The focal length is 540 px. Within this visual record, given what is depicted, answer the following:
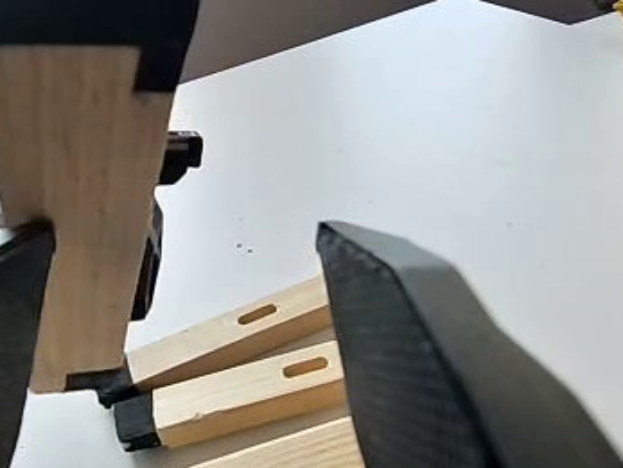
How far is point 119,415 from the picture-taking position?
1.110ft

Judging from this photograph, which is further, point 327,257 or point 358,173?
point 358,173

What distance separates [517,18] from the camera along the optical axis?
76.8 centimetres

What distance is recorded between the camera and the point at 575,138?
1.781 ft

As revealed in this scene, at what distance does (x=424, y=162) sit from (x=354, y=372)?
470 millimetres

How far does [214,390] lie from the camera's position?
1.124ft

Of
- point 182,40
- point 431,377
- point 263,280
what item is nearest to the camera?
point 431,377

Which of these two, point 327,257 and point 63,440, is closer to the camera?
point 327,257

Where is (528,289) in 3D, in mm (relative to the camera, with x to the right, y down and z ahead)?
(144, 37, 410)

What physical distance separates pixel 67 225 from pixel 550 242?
401 millimetres

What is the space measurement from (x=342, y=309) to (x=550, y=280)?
1.164 ft

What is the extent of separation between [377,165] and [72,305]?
0.445 metres

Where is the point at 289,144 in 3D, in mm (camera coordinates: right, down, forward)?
(-24, -99, 605)

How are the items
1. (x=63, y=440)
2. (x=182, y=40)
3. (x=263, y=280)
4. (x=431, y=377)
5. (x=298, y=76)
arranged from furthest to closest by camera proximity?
1. (x=298, y=76)
2. (x=263, y=280)
3. (x=63, y=440)
4. (x=182, y=40)
5. (x=431, y=377)

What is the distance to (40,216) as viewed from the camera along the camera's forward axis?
4.16 inches

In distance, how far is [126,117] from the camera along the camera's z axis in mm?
97

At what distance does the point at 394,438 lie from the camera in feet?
0.255

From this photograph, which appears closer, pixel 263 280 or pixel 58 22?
pixel 58 22

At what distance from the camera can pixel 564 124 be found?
1.839 ft

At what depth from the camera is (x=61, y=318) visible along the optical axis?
0.442 ft

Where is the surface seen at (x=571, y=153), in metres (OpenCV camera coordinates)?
(0.221, -0.072, 0.526)

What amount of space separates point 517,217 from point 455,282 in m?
0.417

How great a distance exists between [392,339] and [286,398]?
0.270 metres
